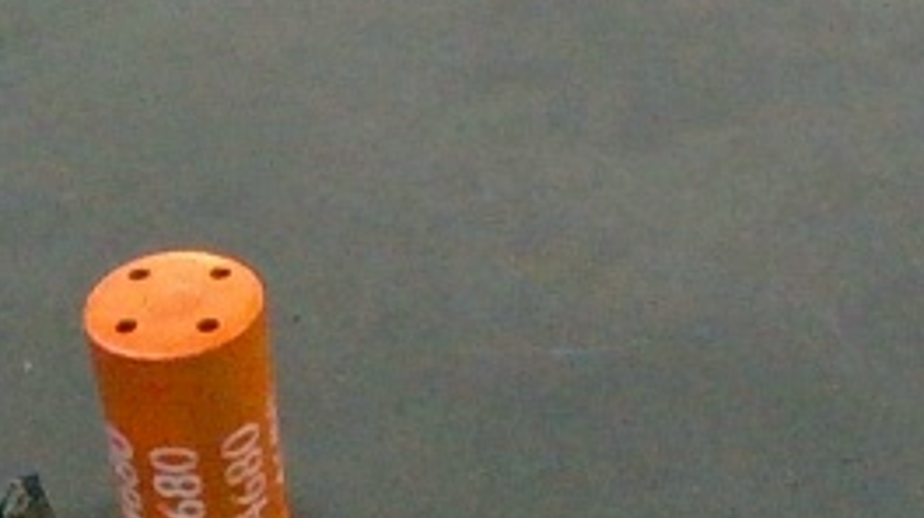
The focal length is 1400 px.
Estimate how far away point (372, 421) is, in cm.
42.9
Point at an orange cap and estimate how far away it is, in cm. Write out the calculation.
Position in the image: (187, 418)
Edges: (111, 435), (276, 403)
Apparent span = sqrt((276 - 111)**2 + (435 - 403)**2) = 168 px
Physical span ~ 4.1 cm
Distance from the camera = focal length * physical span / apparent span = 1400 * 4.1 / 168 = 34.2 cm
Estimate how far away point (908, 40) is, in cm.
69.9
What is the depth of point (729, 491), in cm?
40.3
